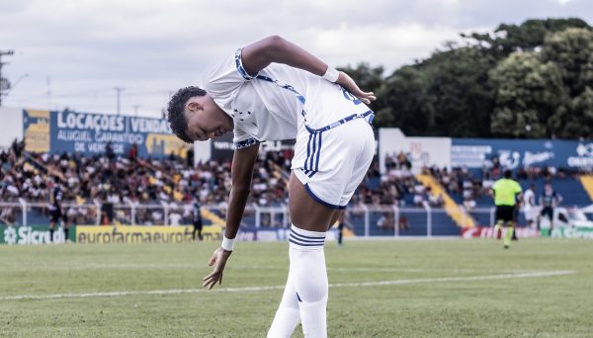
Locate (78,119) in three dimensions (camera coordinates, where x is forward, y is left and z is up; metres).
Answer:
(52.75, 10.17, 2.33)

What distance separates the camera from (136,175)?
168 feet

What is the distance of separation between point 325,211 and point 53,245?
31166 millimetres

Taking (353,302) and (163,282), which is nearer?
(353,302)

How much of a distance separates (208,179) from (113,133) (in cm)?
503

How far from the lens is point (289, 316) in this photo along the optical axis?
6605 millimetres

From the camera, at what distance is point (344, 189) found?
6332mm

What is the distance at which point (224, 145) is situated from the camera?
57.9 m

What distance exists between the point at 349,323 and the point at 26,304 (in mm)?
3917

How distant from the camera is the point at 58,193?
128 feet

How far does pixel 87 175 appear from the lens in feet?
158

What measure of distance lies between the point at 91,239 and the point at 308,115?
36.1 m

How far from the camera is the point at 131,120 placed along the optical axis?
5519 cm

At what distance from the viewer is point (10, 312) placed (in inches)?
449

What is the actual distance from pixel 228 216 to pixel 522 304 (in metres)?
6.93

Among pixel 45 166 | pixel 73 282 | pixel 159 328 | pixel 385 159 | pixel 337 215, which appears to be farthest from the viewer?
pixel 385 159

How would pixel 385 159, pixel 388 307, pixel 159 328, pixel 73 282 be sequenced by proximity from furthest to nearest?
pixel 385 159
pixel 73 282
pixel 388 307
pixel 159 328

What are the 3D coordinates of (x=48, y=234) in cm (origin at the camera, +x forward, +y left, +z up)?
(4041, 885, -235)

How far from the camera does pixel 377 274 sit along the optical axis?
65.3 ft

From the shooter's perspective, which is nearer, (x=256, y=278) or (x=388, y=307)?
(x=388, y=307)

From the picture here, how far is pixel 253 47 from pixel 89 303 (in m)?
7.15

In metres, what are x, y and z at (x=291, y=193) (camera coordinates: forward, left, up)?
(6.30, 0.03, -0.14)

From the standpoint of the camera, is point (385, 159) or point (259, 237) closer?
point (259, 237)
